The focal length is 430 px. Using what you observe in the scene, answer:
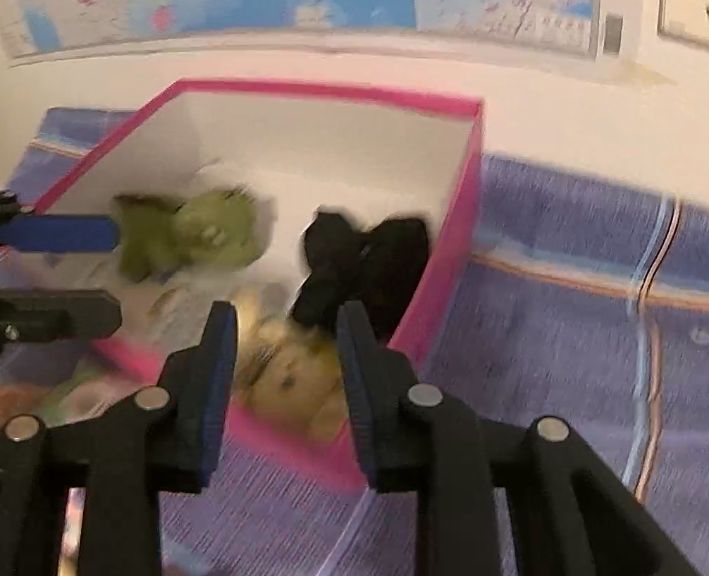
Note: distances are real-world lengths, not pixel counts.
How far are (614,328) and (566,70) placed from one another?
7.17 inches

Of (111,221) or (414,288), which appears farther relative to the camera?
(414,288)

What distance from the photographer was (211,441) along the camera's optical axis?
0.08 meters

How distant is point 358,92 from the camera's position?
11.75 inches

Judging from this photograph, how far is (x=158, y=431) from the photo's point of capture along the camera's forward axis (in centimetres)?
7.2

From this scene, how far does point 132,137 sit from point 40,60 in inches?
16.62

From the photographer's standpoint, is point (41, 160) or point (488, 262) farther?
point (41, 160)

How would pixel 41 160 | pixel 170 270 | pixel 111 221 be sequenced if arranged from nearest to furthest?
1. pixel 111 221
2. pixel 170 270
3. pixel 41 160

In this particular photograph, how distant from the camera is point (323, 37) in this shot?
30.8cm

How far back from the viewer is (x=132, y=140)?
33.6cm

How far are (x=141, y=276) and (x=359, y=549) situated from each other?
0.26m

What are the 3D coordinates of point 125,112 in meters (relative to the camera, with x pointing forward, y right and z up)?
(0.479, -0.300, 0.225)

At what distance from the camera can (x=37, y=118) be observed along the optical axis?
645mm

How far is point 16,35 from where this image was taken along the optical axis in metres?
0.48

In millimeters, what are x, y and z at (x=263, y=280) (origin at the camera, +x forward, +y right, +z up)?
(331, -69, 5)

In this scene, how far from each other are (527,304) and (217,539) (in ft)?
0.83

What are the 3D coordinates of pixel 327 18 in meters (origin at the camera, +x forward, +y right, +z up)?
(0.293, -0.016, 0.209)

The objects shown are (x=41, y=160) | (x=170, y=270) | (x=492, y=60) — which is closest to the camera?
(x=492, y=60)

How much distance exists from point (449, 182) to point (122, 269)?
0.908ft

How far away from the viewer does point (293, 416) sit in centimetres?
21.8

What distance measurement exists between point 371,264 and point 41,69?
0.67m

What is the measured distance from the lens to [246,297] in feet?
0.82

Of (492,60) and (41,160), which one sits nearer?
(492,60)
